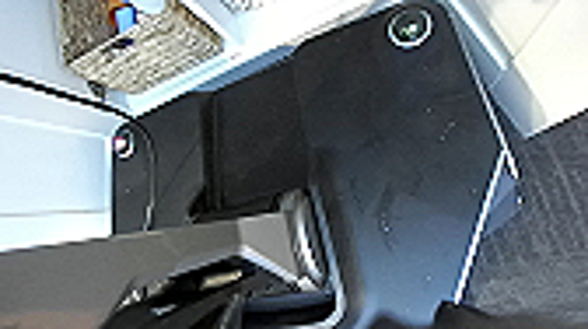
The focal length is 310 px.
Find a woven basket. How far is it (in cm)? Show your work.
Position in the image: (131, 61)
Edges: (64, 47), (218, 47)
Size in the image = 218 - 64 = 154 px
Real size: about 37.2 cm
Depth = focal length * real size / size in the image = 310 * 37.2 / 154 = 74.9 cm
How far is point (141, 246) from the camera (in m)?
0.184
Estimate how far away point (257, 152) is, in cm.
52.0
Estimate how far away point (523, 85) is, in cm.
43.8
